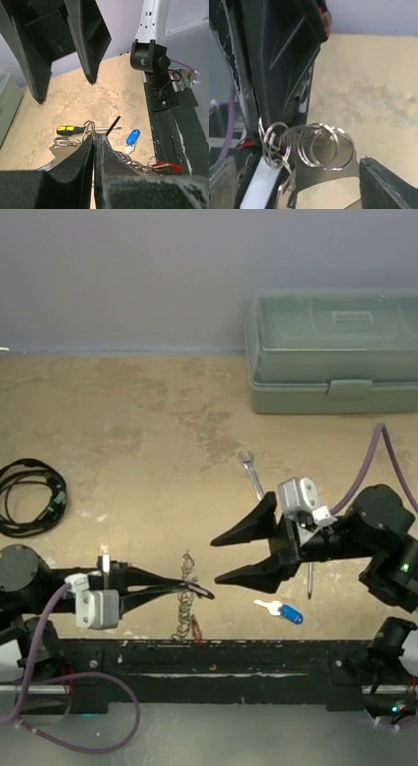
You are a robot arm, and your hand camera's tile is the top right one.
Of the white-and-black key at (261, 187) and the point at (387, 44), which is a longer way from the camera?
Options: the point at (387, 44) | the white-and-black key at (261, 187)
the point at (387, 44)
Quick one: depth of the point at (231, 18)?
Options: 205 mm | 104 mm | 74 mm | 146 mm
205 mm
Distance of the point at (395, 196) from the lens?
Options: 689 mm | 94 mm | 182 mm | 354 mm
94 mm
